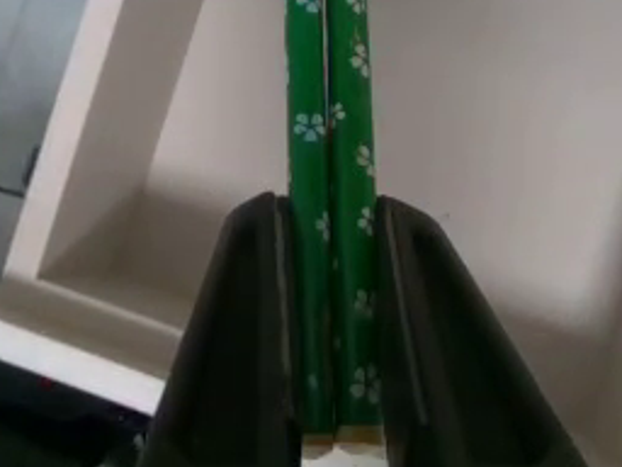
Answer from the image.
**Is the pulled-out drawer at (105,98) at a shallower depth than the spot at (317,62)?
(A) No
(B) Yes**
(A)

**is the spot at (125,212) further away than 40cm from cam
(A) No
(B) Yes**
(B)

